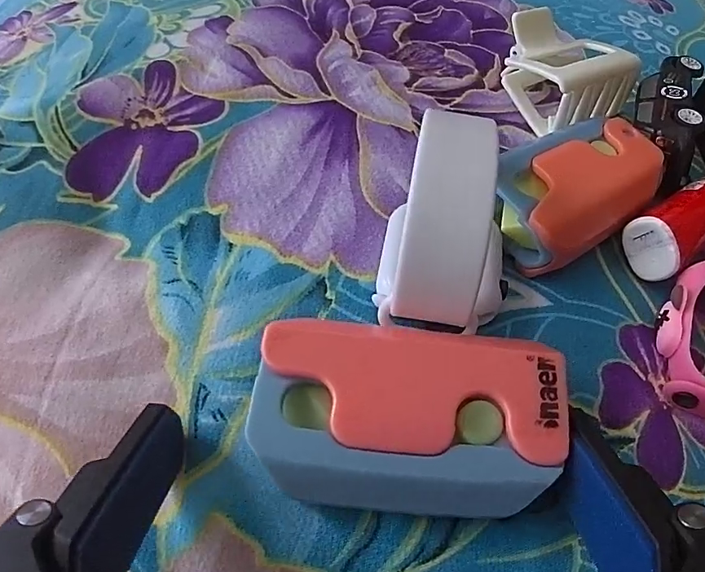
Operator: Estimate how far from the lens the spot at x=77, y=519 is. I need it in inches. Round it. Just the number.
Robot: 3
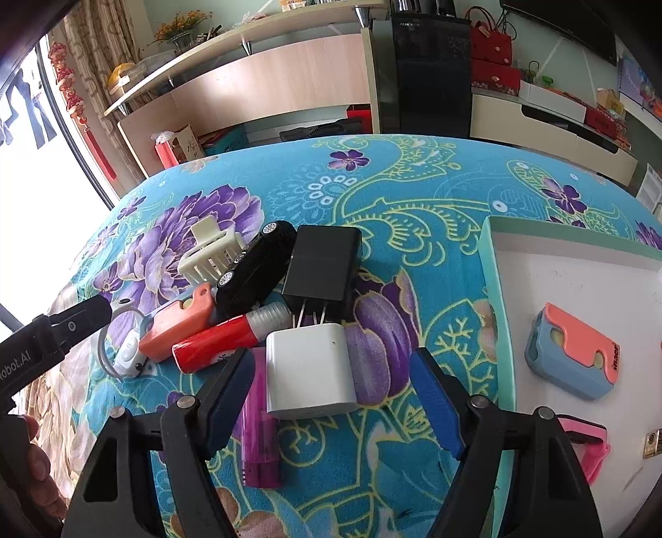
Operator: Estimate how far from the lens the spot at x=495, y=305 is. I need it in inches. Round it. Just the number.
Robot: 5
